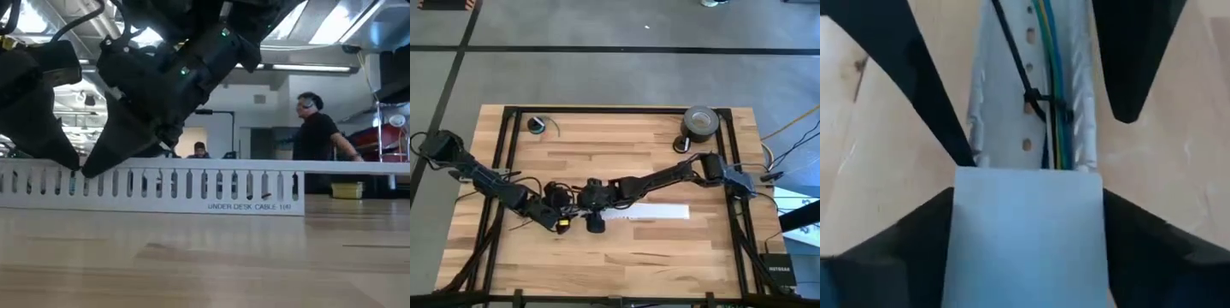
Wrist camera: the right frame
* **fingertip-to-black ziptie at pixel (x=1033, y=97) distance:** 7 centimetres
